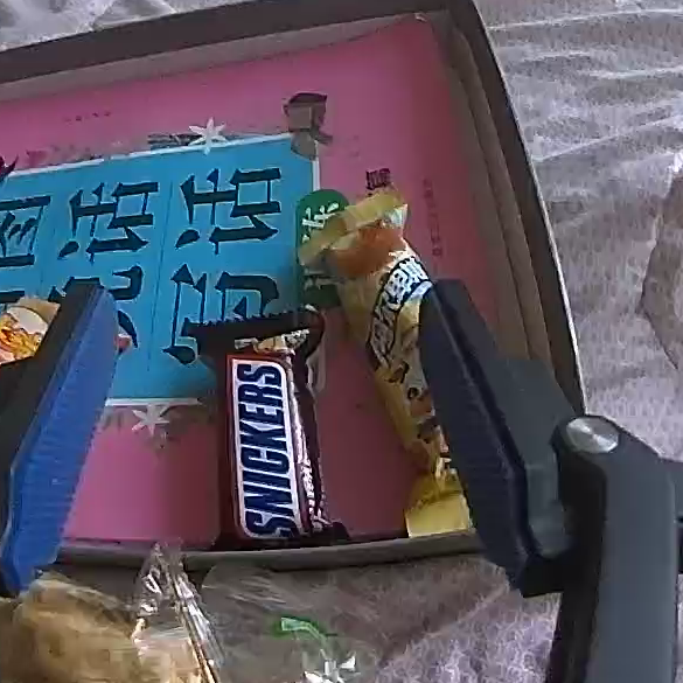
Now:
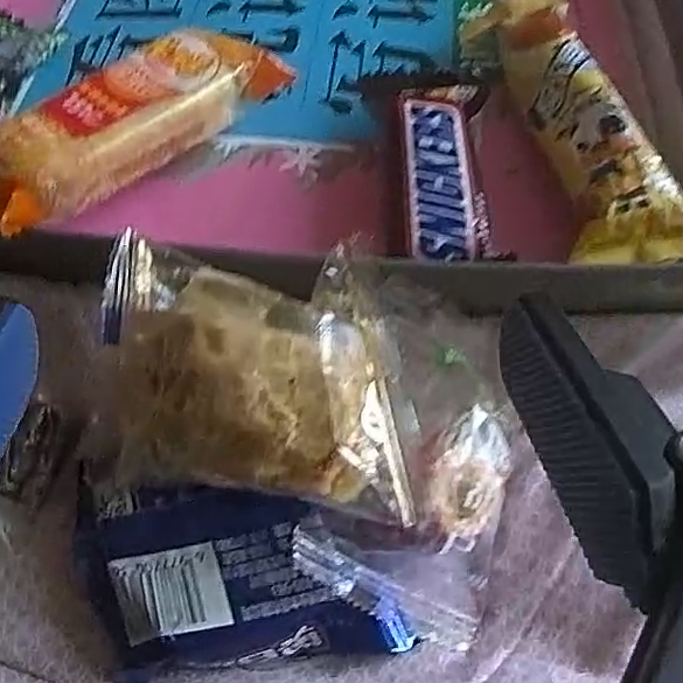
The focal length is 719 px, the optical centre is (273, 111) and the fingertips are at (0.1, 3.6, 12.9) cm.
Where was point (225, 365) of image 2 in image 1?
[64, 668]
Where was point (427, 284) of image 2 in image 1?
[253, 567]
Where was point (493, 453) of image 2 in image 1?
out of view
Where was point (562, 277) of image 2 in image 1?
[382, 552]
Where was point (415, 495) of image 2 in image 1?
out of view
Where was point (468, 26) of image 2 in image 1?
[310, 240]
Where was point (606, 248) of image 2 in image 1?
[437, 501]
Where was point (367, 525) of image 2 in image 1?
out of view
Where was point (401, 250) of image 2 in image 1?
[230, 529]
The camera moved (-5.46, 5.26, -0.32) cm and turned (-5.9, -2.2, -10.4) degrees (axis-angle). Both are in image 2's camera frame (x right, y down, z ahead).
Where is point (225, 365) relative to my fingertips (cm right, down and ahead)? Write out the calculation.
In image 1: (64, 668)
Lens distortion: too large to triangulate
Estimated depth ≈ 14.0 cm
Right of the camera ≈ -1.0 cm
Down from the camera ≈ 5.2 cm
From the fingertips = (right, down, depth) - fingertips = (-1.0, 5.2, 14.0) - (0.1, 3.6, 12.9) = (-1.1, 1.6, 1.1) cm
Between the fingers? maybe
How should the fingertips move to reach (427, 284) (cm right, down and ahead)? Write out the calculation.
In image 1: (253, 567)
Lens distortion: too large to triangulate
Estimated depth ≈ 16.7 cm
Right of the camera ≈ 3.7 cm
Down from the camera ≈ 4.2 cm
From the fingertips = (right, down, depth) - fingertips = (3.7, 4.2, 16.7) - (0.1, 3.6, 12.9) = (3.6, 0.6, 3.8) cm
Between the fingers? no
